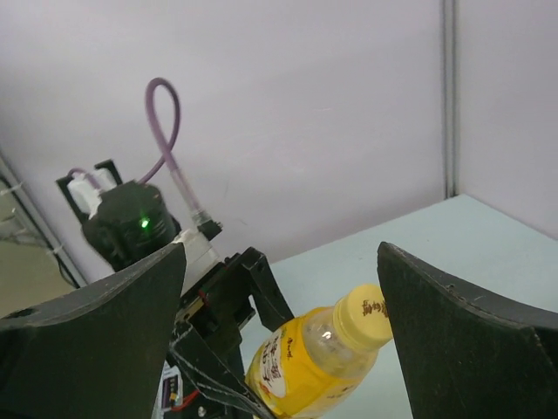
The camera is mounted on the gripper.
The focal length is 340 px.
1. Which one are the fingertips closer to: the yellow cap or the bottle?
The yellow cap
